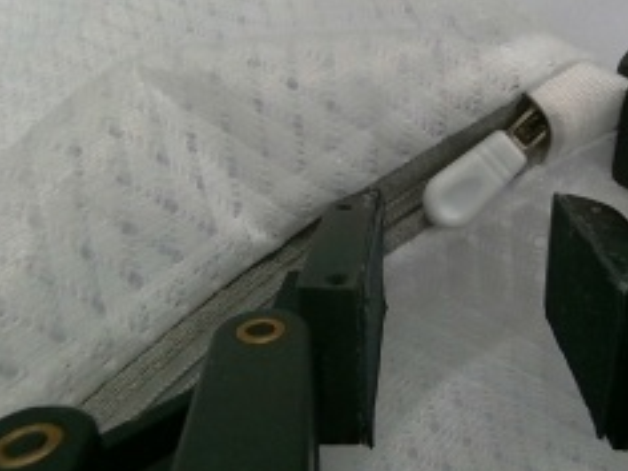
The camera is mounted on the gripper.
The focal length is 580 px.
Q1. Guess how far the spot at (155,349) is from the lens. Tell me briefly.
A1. Maybe 10.2 cm.

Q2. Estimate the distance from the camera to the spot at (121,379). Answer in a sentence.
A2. That's 10.1 cm.

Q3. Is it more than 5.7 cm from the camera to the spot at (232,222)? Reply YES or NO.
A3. YES.

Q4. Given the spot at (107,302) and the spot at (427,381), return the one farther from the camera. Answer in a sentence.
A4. The farther one is the spot at (427,381).

